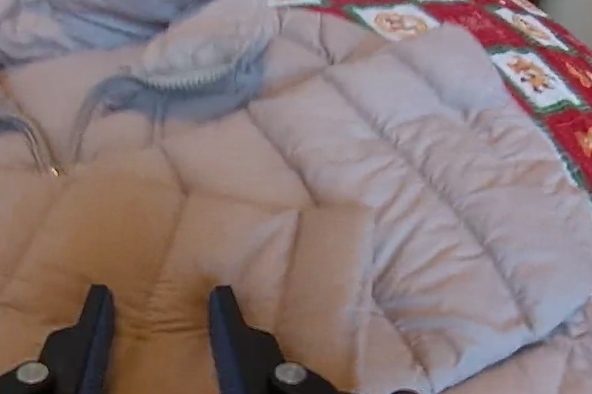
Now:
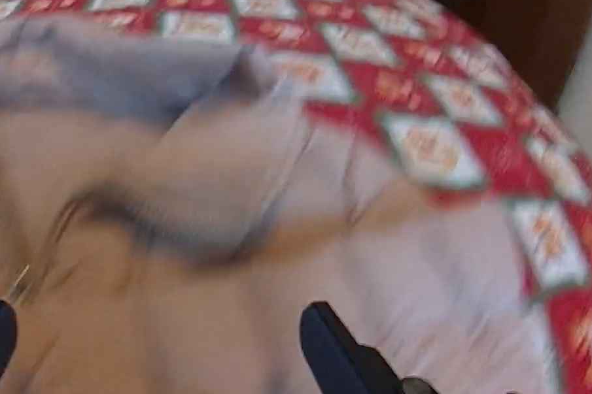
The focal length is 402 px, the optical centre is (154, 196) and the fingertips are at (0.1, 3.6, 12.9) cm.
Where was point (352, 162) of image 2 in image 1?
[323, 27]
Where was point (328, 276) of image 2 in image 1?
[319, 96]
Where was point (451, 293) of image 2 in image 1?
[432, 92]
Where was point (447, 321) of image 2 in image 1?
[437, 113]
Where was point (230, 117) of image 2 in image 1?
[206, 5]
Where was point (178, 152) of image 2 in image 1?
[168, 39]
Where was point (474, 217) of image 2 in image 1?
[437, 37]
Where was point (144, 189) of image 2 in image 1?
[147, 73]
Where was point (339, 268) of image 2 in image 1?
[328, 90]
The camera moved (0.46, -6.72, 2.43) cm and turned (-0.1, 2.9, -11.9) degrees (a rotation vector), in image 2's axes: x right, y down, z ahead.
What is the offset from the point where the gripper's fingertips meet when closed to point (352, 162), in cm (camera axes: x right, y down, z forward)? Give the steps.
Match in image 1: (323, 27)
Lens distortion: too large to triangulate
Depth: about 21.8 cm
Right of the camera: about 11.8 cm
Down from the camera: about -2.1 cm
From the fingertips = (right, down, depth) - fingertips = (11.8, -2.1, 21.8) - (0.1, 3.6, 12.9) = (11.7, -5.7, 8.9) cm
Between the fingers? no
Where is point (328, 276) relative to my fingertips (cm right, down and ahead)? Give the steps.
Match in image 1: (319, 96)
Lens distortion: too large to triangulate
Depth: about 16.3 cm
Right of the camera: about 7.6 cm
Down from the camera: about 3.5 cm
From the fingertips = (right, down, depth) - fingertips = (7.6, 3.5, 16.3) - (0.1, 3.6, 12.9) = (7.5, -0.1, 3.4) cm
Between the fingers? no
